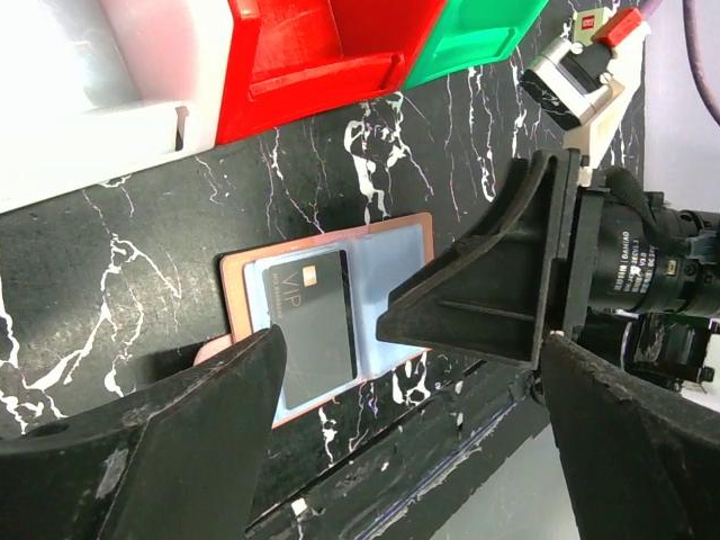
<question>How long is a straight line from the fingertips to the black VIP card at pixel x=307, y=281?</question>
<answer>14.2 centimeters in a straight line.</answer>
